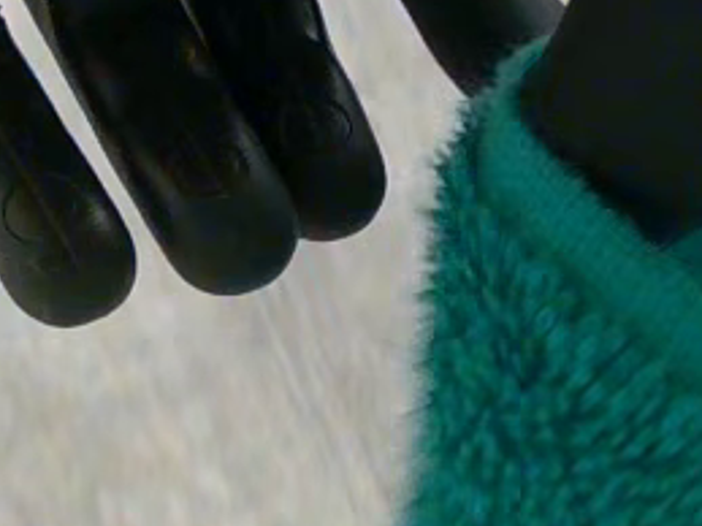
Is the separation between point (42, 389) and the camera under 10 in? Answer yes or no.
No
Is it more than 53 in from the camera to point (342, 361)? Answer yes or no.
No
Would you say point (4, 345) lies more than 10 in from where the camera is? Answer yes or no.
Yes
Check whether the distance from the camera to point (28, 513) is below 40 in. Answer yes or no.
Yes
